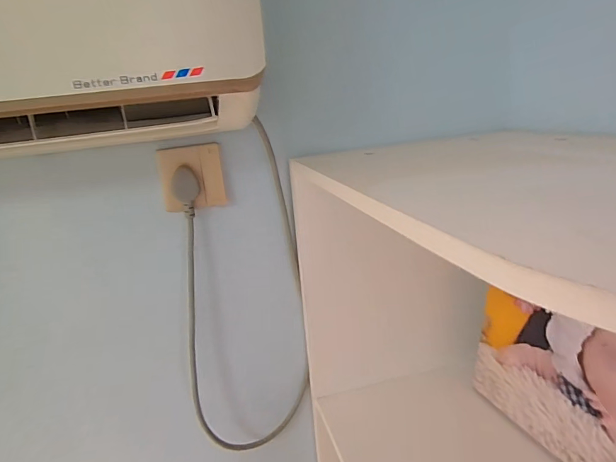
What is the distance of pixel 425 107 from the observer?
2.217 ft

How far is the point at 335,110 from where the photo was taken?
0.664m

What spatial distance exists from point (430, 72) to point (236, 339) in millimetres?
539

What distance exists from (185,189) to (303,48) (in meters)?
0.302

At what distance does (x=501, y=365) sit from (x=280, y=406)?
0.370m

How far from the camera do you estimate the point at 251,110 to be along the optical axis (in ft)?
1.596

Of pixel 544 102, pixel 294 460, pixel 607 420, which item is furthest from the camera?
pixel 294 460

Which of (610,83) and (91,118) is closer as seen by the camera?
(91,118)

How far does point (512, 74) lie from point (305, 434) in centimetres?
71.5

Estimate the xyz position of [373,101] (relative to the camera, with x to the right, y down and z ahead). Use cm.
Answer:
(10.7, -22.1, 67.4)

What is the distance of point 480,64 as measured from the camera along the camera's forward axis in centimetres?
63.2

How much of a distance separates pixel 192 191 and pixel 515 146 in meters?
0.420

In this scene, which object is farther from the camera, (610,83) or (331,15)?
(331,15)

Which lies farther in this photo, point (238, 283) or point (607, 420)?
point (238, 283)

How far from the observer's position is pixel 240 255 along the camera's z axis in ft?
2.081

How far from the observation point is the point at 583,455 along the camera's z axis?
20.60 inches

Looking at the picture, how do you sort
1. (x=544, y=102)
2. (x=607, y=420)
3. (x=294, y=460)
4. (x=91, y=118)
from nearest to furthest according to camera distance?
(x=91, y=118)
(x=607, y=420)
(x=544, y=102)
(x=294, y=460)

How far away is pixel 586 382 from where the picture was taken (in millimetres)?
514

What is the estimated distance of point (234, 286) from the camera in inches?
25.04

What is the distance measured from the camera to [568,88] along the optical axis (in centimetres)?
58.4

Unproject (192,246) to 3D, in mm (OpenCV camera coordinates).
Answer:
(-163, 20, 549)

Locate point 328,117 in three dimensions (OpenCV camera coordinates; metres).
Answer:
(0.032, -0.193, 0.663)

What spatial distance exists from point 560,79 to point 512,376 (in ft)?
1.398
